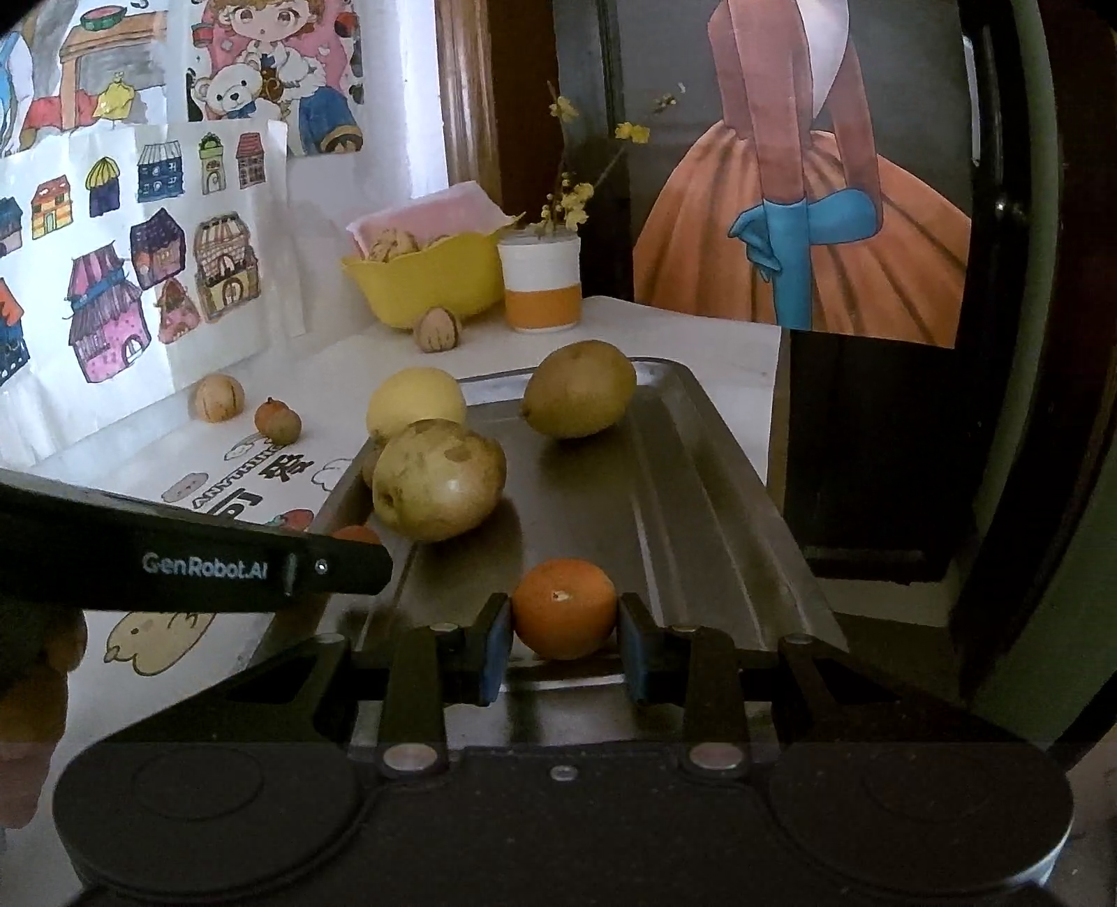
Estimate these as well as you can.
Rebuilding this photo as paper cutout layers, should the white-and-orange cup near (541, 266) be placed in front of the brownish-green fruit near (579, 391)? no
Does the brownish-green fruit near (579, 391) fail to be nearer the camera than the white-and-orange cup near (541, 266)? no
